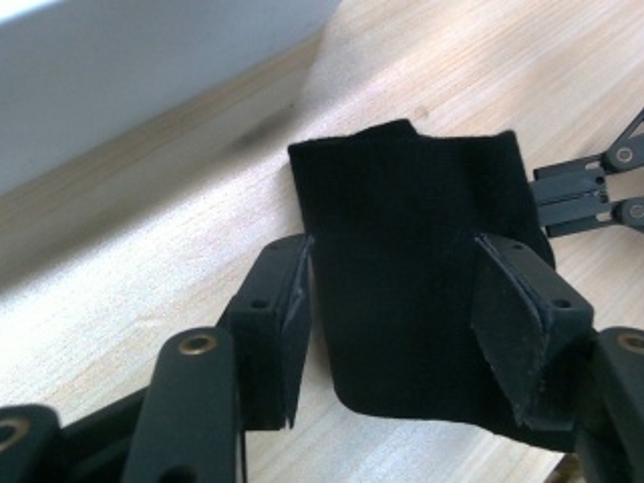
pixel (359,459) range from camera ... 16.1 cm
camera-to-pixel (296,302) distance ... 8.3 cm
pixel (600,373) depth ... 6.2 cm
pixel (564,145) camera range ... 19.8 cm
